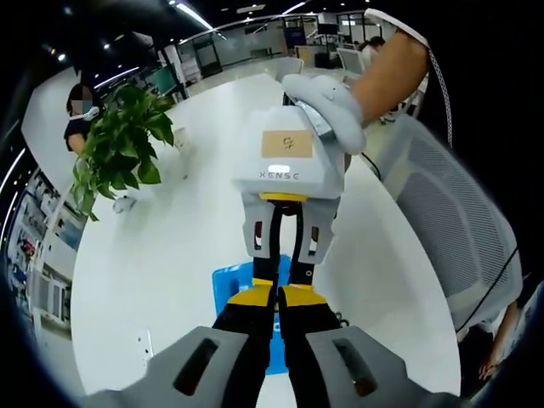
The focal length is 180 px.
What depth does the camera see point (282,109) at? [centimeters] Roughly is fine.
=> 9 centimeters.
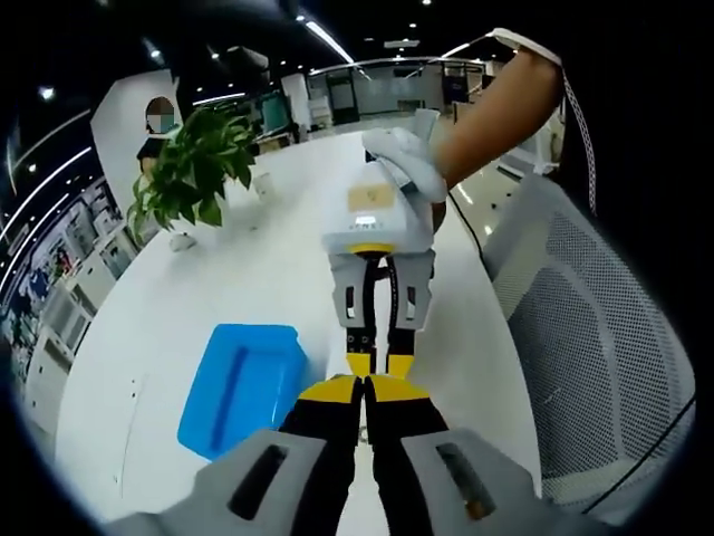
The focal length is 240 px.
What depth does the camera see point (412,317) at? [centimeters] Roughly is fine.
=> 18 centimeters.
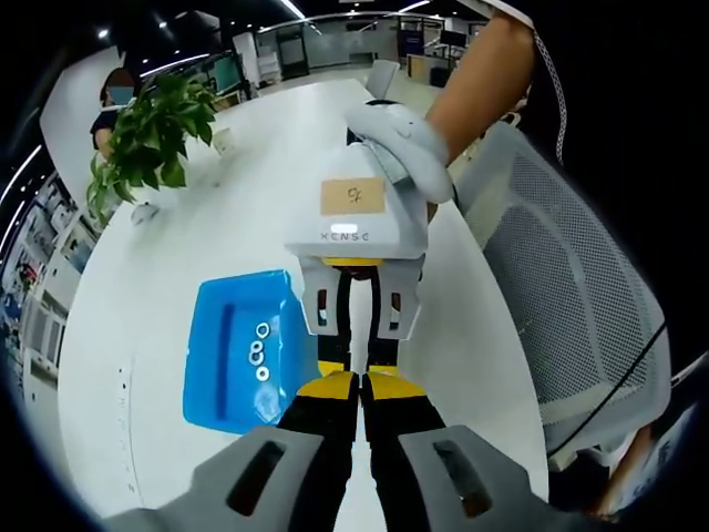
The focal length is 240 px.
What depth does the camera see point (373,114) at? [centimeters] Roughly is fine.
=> 8 centimeters.
